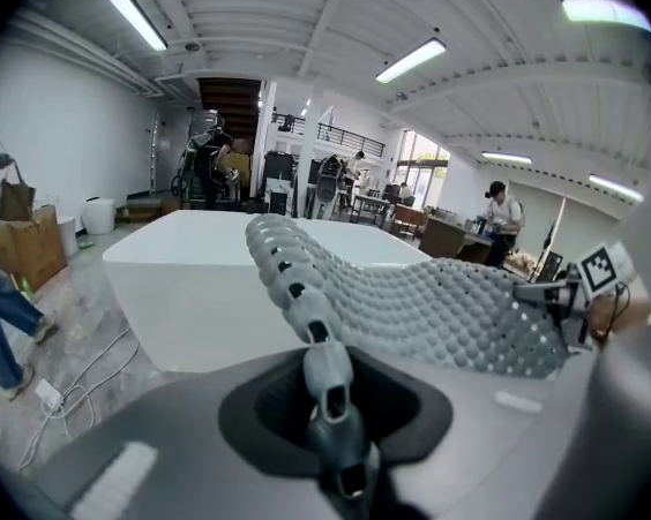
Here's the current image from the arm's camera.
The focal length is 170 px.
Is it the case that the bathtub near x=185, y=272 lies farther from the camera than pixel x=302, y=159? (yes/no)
No
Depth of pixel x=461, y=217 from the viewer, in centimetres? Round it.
Approximately 450 cm
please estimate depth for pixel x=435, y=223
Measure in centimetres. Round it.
Approximately 156 cm
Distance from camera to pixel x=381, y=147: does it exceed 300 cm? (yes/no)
Yes
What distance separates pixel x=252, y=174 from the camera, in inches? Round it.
Approximately 115 in
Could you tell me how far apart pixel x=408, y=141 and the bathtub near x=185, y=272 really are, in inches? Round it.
Approximately 320 in
